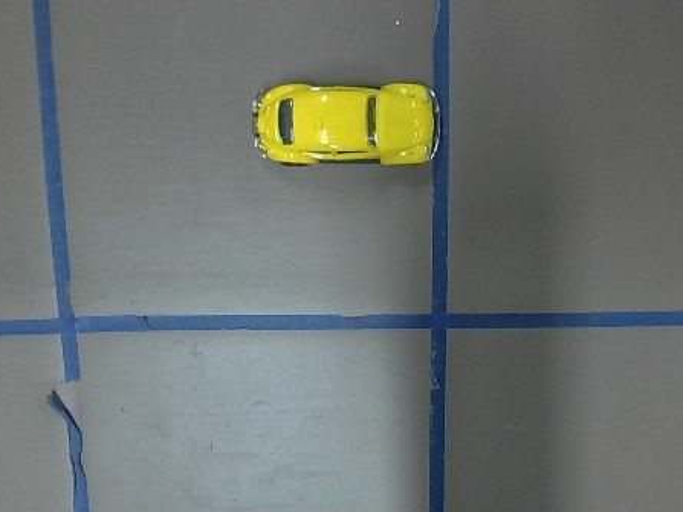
How wide must the gripper open to fit around the car?
4.4 cm.
Longest visible extent of the car?
11.5 cm.
Give me the depth of the car.
41.4 cm.
